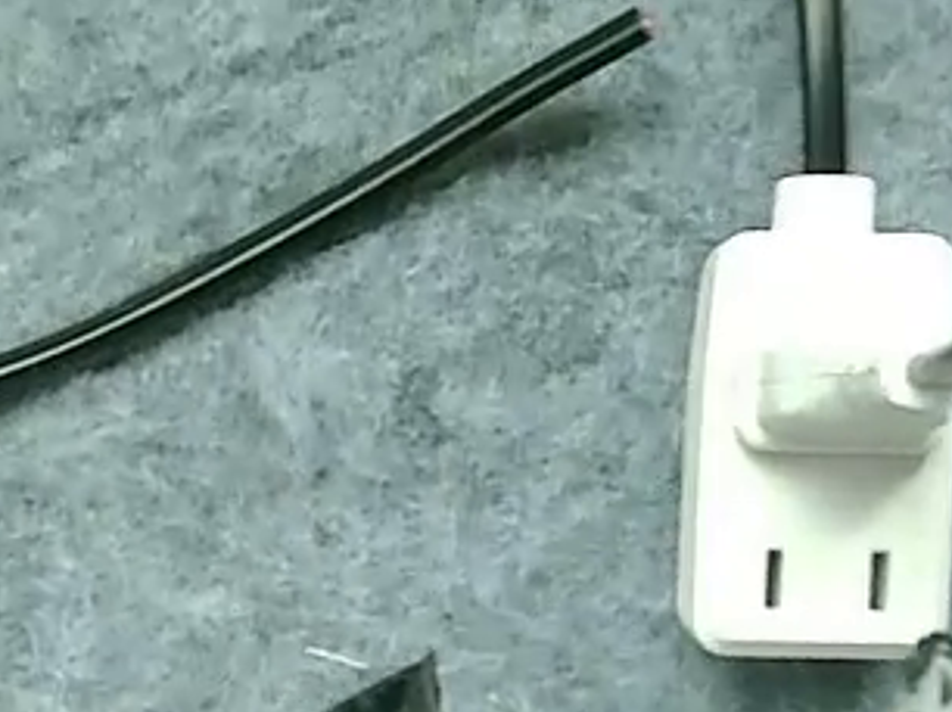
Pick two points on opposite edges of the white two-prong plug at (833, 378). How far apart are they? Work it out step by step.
Actual size ~ 5.7 cm
Edges: (818, 656), (844, 175)
Size in pixels = sqrt((844 - 818)**2 + (656 - 175)**2) = 482 px
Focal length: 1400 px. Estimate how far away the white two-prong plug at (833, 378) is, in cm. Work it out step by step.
Distance from the camera = focal length * actual size / size in pixels = 1400 * 5.7 / 482 = 16.6 cm
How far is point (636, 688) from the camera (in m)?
0.179
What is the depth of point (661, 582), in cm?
17.8
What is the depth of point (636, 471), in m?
0.178
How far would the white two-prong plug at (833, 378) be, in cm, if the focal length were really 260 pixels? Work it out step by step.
Distance from the camera = focal length * actual size / size in pixels = 260 * 5.7 / 482 = 3.1 cm
